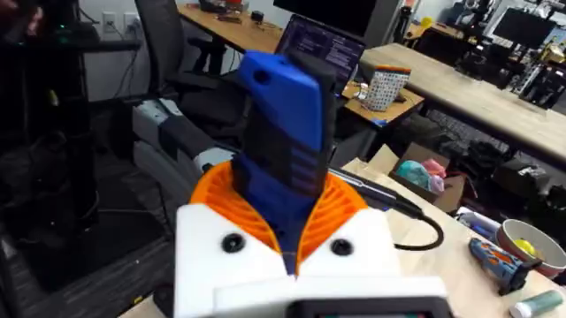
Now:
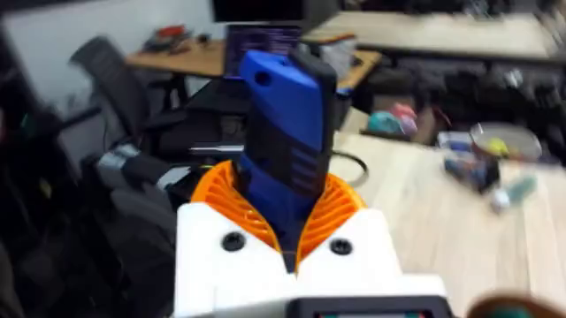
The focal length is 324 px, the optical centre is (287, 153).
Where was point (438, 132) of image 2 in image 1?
[460, 205]
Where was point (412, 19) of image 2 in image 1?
[460, 78]
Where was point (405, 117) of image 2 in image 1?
[436, 177]
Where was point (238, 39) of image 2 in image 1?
[299, 32]
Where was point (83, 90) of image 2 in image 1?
[123, 18]
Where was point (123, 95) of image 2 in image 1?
[162, 40]
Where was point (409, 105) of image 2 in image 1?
[442, 166]
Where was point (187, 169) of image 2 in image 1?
[228, 158]
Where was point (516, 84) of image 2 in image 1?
[536, 175]
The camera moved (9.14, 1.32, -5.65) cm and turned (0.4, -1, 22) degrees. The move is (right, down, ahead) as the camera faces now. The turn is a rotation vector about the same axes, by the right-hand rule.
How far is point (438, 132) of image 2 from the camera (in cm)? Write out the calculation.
Match in image 1: (460, 205)
Lens distortion: small
With the camera's turn undone = (460, 205) rotated by (-0.4, 1, -22) degrees = (475, 137)
Disparity in x = 475 - 438 = 37 px
Pixels from centre = 475 - 287 = 188 px
Depth = (focal length · move right - pixels from centre · move ahead) / disparity = (324 · 9.14 - 188 · (-5.65)) / 37 = (2961.36 - (-1062.2)) / 37 = 4023.56 / 37 = 108.7 cm
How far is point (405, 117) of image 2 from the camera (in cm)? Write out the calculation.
Match in image 1: (436, 177)
Lens distortion: small
With the camera's turn undone = (436, 177) rotated by (-0.4, 1, -22) degrees = (441, 120)
Disparity in x = 441 - 405 = 36 px
Pixels from centre = 441 - 287 = 154 px
Depth = (focal length · move right - pixels from centre · move ahead) / disparity = (324 · 9.14 - 154 · (-5.65)) / 36 = (2961.36 - (-870.1)) / 36 = 3831.46 / 36 = 106.4 cm
